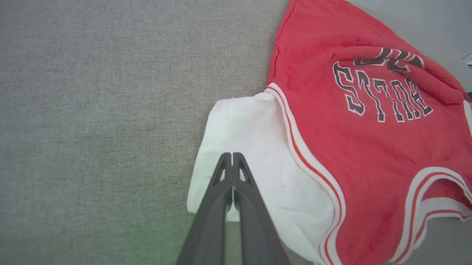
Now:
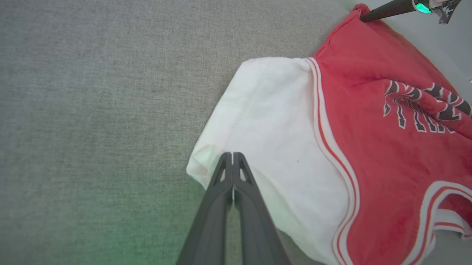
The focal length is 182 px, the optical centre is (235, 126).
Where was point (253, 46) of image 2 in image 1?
[233, 71]
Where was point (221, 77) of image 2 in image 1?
[206, 106]
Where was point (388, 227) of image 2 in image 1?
[378, 225]
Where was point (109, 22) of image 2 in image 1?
[102, 72]
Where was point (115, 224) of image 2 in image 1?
[128, 250]
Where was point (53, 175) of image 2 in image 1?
[73, 215]
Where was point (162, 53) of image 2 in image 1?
[151, 93]
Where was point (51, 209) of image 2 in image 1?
[75, 243]
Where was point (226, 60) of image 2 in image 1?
[210, 89]
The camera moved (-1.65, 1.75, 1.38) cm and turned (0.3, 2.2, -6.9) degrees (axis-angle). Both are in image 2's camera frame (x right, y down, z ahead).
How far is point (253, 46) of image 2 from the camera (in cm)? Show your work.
Same point in image 1: (233, 71)
Lens distortion: small
Without the rotation = (233, 71) rotated by (-0.3, -2.2, 6.9) degrees = (233, 72)
Disparity in y = 72 - 46 = 26 px
Pixels from centre = 72 - 126 = -54 px
Depth = (focal length * move down - pixels from centre * move ahead) / disparity = (182 * 1.75 - (-54) * 1.38) / 26 = (318.5 - (-74.52)) / 26 = 393.02 / 26 = 15.1 cm
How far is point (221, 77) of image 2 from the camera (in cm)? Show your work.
Same point in image 1: (206, 106)
Lens distortion: small
Without the rotation = (206, 106) rotated by (-0.3, -2.2, 6.9) degrees = (201, 103)
Disparity in y = 103 - 77 = 26 px
Pixels from centre = 103 - 126 = -23 px
Depth = (focal length * move down - pixels from centre * move ahead) / disparity = (182 * 1.75 - (-23) * 1.38) / 26 = (318.5 - (-31.74)) / 26 = 350.24 / 26 = 13.5 cm
